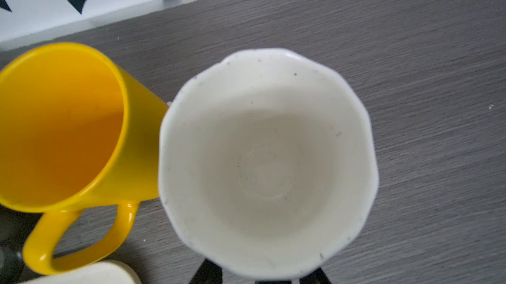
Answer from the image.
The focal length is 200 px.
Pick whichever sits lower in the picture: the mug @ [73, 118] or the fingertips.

the fingertips

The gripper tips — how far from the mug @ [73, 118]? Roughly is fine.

6in

